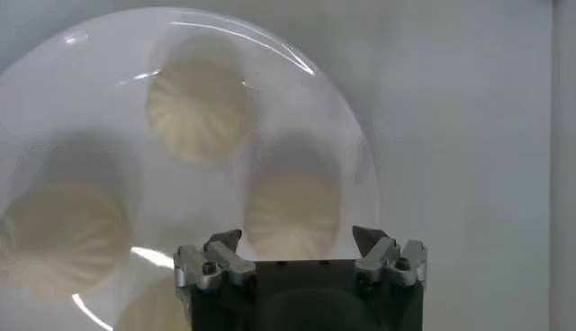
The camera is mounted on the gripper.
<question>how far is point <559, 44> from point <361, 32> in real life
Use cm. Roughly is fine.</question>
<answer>23</answer>
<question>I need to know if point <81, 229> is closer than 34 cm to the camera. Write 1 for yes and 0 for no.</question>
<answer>1</answer>
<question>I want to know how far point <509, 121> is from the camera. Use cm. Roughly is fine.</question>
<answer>31</answer>
